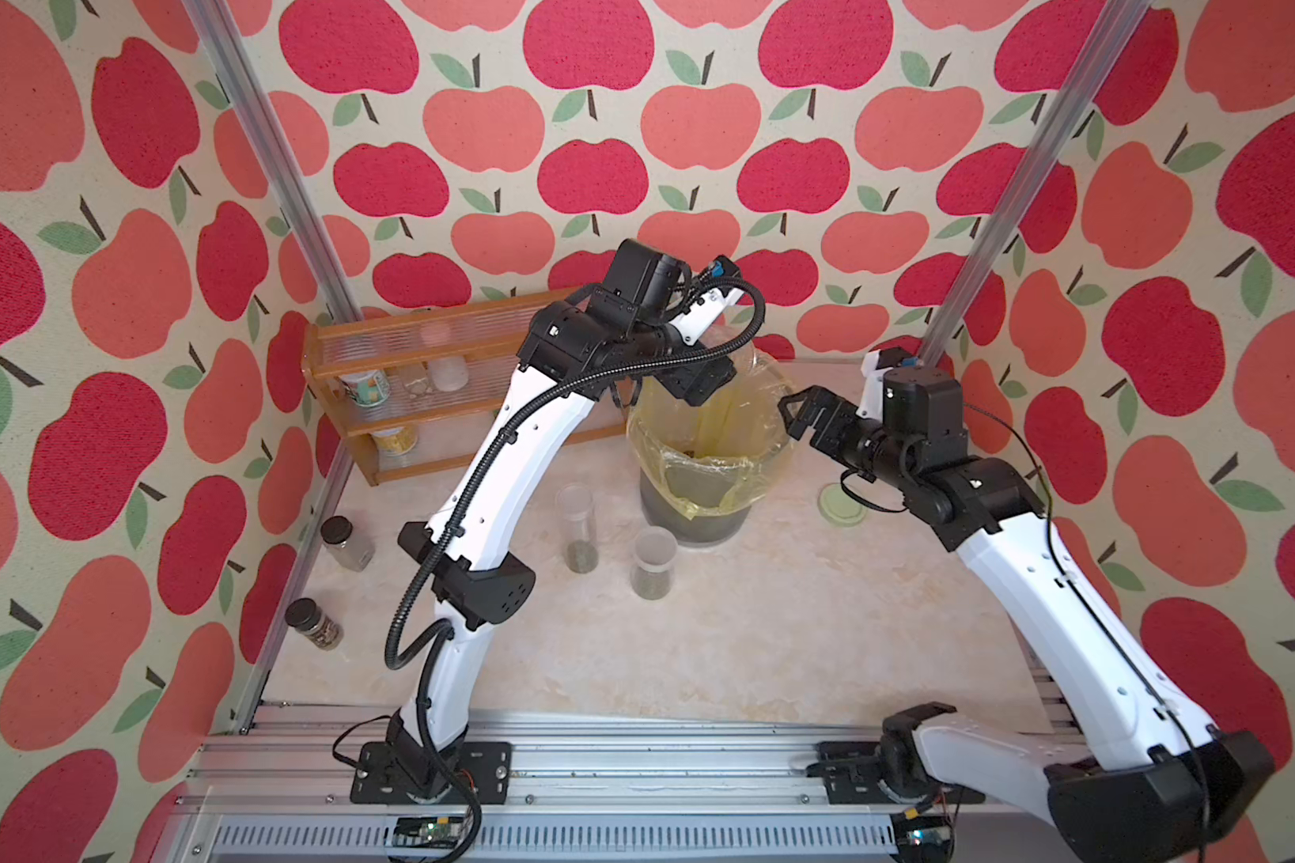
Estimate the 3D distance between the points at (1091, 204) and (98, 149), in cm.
126.0
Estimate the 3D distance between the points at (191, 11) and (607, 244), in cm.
65.0
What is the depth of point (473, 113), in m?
0.886
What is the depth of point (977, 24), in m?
0.808
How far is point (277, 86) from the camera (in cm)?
85.0
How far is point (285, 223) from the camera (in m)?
0.973
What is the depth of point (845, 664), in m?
0.845
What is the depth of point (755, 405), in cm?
85.0
